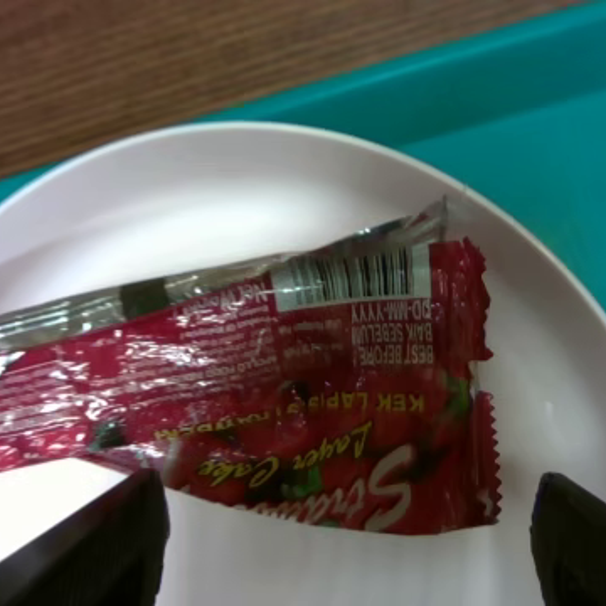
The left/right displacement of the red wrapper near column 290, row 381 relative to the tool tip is 1 centimetre left.
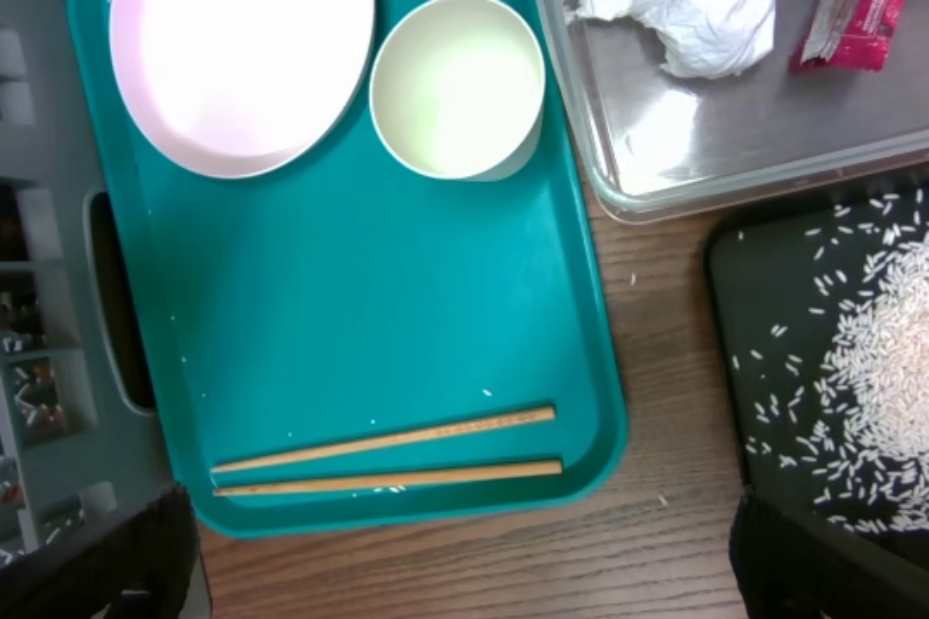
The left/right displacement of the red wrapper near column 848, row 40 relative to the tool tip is 16 centimetres right.
